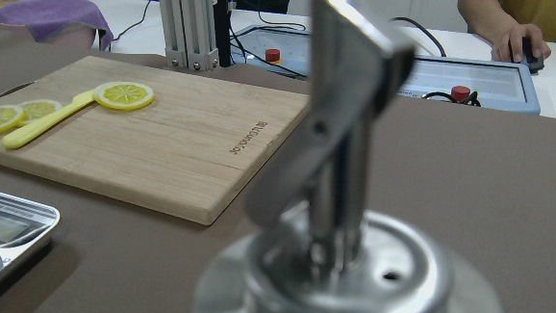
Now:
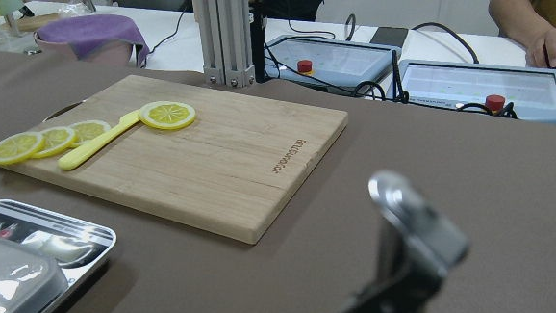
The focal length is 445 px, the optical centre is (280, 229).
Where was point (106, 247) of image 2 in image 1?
[48, 226]
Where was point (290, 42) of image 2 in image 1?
[260, 33]
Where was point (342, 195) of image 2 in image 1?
hidden
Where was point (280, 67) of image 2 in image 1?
[247, 56]
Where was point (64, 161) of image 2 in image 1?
[9, 139]
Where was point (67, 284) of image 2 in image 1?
[2, 264]
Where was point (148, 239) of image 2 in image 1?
[97, 220]
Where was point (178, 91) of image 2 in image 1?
[137, 72]
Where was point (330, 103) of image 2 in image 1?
[294, 87]
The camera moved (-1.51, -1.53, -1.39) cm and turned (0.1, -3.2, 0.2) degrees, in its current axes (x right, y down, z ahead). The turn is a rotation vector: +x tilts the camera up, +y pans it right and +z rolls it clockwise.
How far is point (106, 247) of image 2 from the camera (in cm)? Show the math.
In image 1: (48, 226)
Lens distortion: small
Without the rotation = (48, 226) rotated by (-0.1, 3.2, -0.2) degrees = (79, 228)
Shift in x = 79 - 106 = -27 px
Pixels from centre = 79 - 280 = -201 px
Depth = (focal length * move right - pixels from centre * move ahead) / shift = (445 * (-1.51) - (-201) * (-1.39)) / (-27) = (-671.95 - 279.39) / (-27) = -951.34 / (-27) = 35.2 cm
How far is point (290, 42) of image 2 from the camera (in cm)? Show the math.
In image 1: (260, 33)
Lens distortion: small
Without the rotation = (260, 33) rotated by (-0.1, 3.2, -0.2) degrees = (284, 34)
Shift in y = 34 - 42 = -8 px, too small to triangulate
Depth: about 100.7 cm
